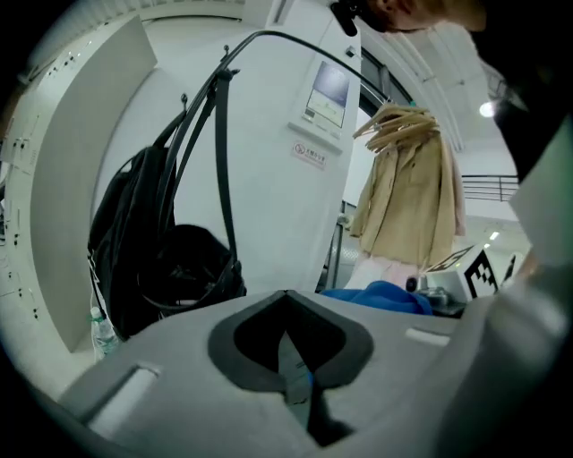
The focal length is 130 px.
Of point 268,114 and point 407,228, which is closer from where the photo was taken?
point 407,228

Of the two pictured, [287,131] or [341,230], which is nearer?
[287,131]

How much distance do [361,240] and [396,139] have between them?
59.1cm

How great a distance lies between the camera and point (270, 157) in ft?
2.366

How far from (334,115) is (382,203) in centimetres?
71.8

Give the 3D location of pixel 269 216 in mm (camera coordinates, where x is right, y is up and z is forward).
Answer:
(-94, 59, 759)

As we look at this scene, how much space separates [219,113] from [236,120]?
512 mm

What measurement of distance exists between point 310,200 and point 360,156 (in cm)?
107.6

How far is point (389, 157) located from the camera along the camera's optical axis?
0.628m

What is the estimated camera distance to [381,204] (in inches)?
23.73

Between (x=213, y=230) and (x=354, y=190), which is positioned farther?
(x=354, y=190)

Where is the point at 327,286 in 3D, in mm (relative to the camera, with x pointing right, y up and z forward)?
(354, -519, 1095)

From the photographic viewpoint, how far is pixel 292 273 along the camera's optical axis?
0.843 meters

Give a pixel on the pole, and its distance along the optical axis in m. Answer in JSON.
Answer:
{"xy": [168, 170], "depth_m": 0.223}

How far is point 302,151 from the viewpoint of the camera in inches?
30.67

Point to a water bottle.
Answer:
(102, 329)

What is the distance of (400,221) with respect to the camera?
48.4cm

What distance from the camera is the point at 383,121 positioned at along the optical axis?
0.533 meters

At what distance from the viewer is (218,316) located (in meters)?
0.064
